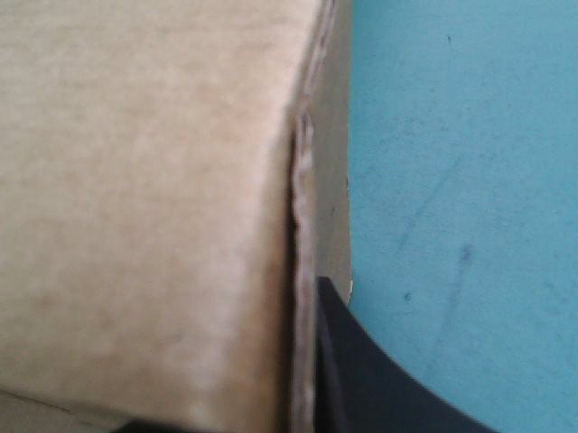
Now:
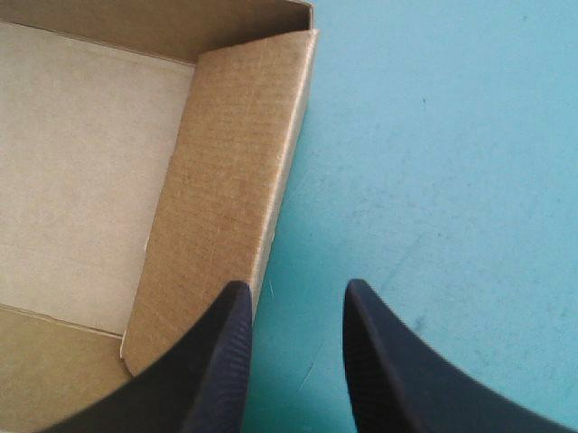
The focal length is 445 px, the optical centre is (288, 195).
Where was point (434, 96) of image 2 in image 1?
[460, 32]
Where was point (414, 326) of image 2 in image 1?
[460, 254]
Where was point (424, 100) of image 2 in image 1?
[449, 37]
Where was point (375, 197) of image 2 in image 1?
[404, 125]
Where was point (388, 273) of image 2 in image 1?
[424, 199]
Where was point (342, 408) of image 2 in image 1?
hidden
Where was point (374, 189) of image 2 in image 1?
[402, 118]
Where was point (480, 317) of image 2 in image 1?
[544, 242]
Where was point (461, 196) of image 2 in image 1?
[501, 117]
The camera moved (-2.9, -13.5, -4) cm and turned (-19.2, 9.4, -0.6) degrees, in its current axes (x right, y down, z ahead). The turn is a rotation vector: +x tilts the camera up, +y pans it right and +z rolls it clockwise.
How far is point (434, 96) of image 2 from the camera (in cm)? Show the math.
In image 1: (460, 32)
Lens distortion: small
Corrected for the turn = (460, 32) rotated by (19.2, -9.4, 0.6) degrees = (408, -152)
Shift in y = -152 - 96 = -248 px
Pixels from centre = -152 - 195 = -347 px
Depth = (focal length * move down - pixels from centre * move ahead) / shift = (445 * (-13.5) - (-347) * (-4)) / (-248) = (-6007.5 - 1388) / (-248) = -7395.5 / (-248) = 29.8 cm
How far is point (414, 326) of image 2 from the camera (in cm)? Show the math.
In image 1: (460, 254)
Lens distortion: small
Corrected for the turn = (460, 254) rotated by (19.2, -9.4, 0.6) degrees = (381, 105)
Shift in y = 105 - 326 = -221 px
Pixels from centre = 105 - 195 = -90 px
Depth = (focal length * move down - pixels from centre * move ahead) / shift = (445 * (-13.5) - (-90) * (-4)) / (-221) = (-6007.5 - 360) / (-221) = -6367.5 / (-221) = 28.8 cm
